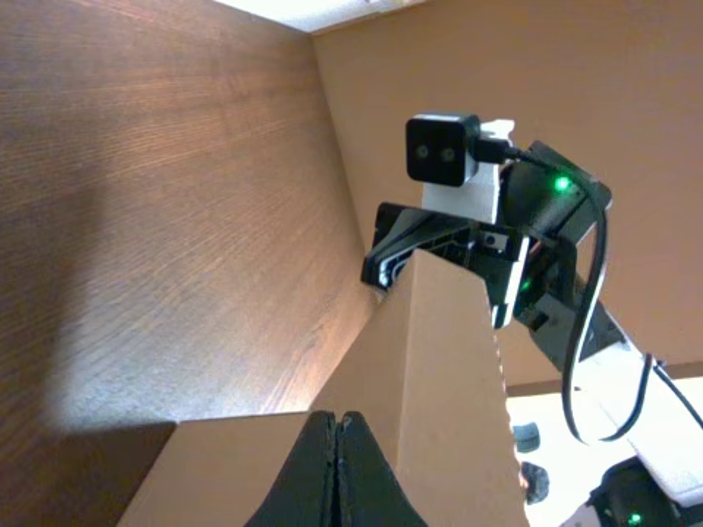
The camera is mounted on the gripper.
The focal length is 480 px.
point [107, 309] distance to camera: 28.7 centimetres
3D distance between point [494, 85] and point [107, 309]: 76.8 centimetres
foreground pick, point [494, 85] vs point [520, 242]: point [520, 242]
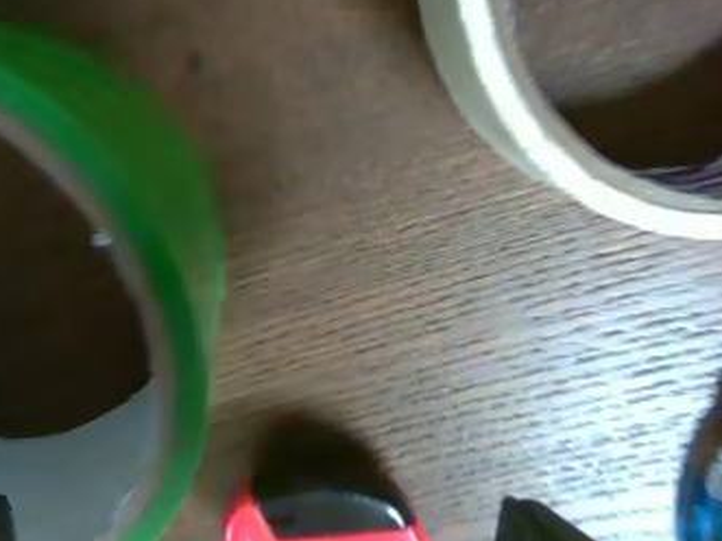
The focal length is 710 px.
point [256, 415] distance to camera: 14.4 centimetres
3D distance between the white tape roll near [662, 101] and point [256, 415]: 9.6 centimetres
foreground pick, the white tape roll near [662, 101] vs point [103, 221]: point [103, 221]
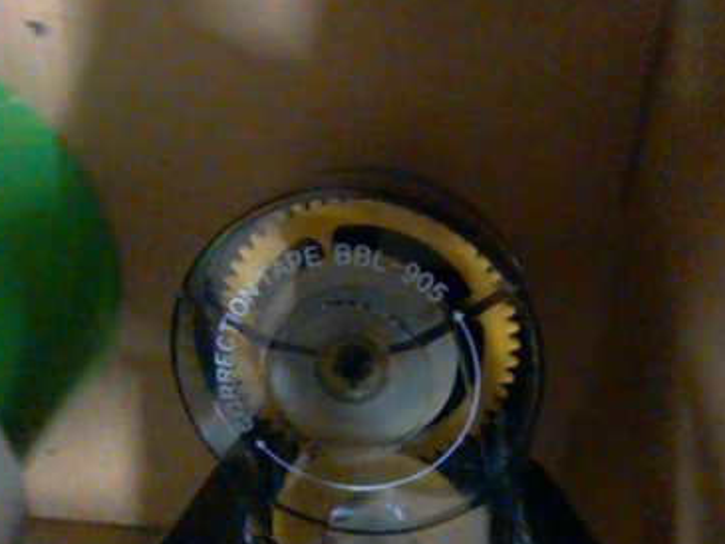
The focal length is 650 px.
point [6, 100] distance to camera: 11.2 centimetres
3D distance between point [159, 175] and point [519, 153]: 6.4 centimetres
foreground pick, point [519, 153] vs point [147, 314]: point [519, 153]
